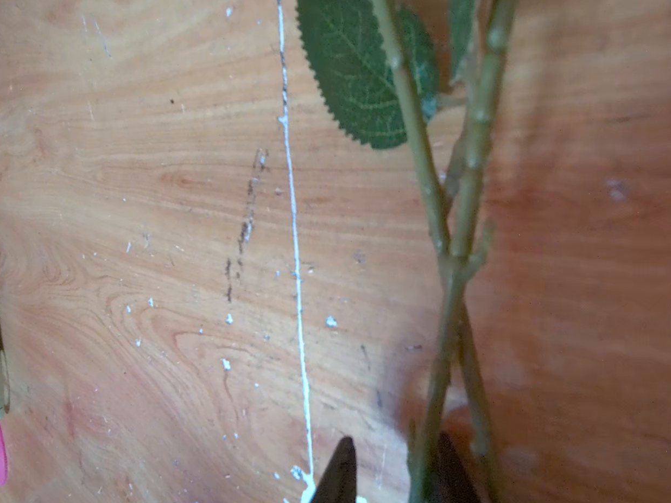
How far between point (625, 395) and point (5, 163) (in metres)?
0.454

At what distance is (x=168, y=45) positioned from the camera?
0.550 ft

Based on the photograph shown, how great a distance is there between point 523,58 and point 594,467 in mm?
82

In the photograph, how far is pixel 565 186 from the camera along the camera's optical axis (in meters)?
0.068

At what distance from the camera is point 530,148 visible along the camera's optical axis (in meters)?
0.072

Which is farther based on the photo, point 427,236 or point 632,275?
point 427,236

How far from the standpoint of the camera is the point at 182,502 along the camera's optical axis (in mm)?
192

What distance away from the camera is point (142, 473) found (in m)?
0.221

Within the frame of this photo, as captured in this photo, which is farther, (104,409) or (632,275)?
(104,409)

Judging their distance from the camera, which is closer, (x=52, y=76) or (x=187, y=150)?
(x=187, y=150)

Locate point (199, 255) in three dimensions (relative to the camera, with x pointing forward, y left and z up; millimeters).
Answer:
(164, 55, -1)

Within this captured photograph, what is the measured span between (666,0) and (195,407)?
0.201m

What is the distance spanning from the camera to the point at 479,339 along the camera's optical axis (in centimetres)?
8.3

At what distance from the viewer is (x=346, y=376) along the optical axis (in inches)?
4.47

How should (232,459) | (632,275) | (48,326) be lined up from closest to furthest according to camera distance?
(632,275)
(232,459)
(48,326)

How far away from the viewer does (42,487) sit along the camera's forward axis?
0.363 metres

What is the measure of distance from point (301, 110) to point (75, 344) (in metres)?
0.246

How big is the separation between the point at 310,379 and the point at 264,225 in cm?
5.2

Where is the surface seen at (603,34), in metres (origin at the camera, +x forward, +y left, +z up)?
(0.061, -0.051, 0.039)

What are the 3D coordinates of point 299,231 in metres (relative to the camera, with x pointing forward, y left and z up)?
(0.123, 0.011, 0.006)

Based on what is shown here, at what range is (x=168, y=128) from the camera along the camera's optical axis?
0.568 ft

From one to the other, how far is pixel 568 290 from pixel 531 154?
0.028m

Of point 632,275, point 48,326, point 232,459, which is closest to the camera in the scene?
point 632,275
